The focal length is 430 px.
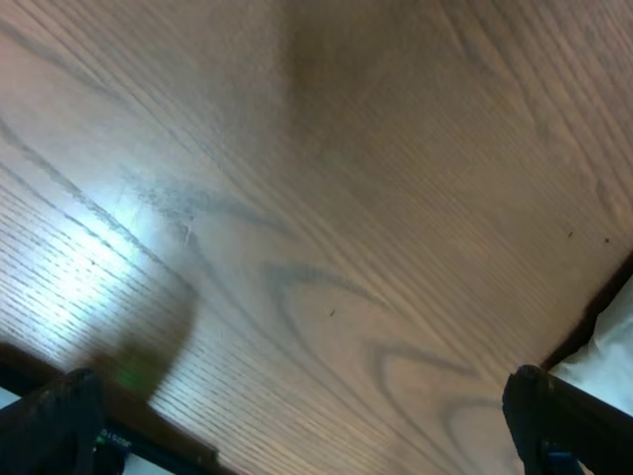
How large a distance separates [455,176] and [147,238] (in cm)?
23.8

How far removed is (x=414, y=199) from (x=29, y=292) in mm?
293

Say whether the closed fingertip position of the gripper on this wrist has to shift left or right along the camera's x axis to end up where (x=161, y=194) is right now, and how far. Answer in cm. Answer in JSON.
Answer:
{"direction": "left", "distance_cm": 10.6}

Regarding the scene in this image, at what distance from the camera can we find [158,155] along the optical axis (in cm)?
29.3

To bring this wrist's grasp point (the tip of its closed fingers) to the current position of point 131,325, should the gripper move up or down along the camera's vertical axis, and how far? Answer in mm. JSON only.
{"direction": "down", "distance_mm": 32}

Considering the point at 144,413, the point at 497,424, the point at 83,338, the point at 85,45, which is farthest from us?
the point at 497,424

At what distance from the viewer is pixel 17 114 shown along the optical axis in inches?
10.64

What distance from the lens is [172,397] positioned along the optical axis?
0.342 m

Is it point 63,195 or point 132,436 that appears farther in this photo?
point 132,436

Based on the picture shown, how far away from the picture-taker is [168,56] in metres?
0.278

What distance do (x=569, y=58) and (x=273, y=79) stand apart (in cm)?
22.7

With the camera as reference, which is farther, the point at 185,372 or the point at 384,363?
the point at 384,363

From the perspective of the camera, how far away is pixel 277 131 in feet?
0.995

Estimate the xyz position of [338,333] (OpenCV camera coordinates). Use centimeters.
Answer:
(1.8, 7.9, 35.4)

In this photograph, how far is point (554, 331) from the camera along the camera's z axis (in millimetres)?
395

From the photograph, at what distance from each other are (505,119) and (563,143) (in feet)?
0.186

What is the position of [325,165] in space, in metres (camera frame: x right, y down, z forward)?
(0.006, -0.053, 0.316)

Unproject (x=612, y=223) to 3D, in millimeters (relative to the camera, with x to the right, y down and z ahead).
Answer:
(257, -12, 376)

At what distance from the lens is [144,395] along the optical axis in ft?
1.105

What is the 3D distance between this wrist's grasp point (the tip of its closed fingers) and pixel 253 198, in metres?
0.230

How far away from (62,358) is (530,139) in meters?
0.399

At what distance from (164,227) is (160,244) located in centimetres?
1.3

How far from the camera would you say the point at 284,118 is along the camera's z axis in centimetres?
30.2

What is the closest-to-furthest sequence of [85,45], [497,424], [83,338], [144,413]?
[85,45] → [83,338] → [144,413] → [497,424]

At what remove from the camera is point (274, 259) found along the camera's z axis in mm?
328

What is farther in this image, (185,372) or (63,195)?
(185,372)

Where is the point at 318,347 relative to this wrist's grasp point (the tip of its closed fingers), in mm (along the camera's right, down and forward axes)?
(5, 57, 259)
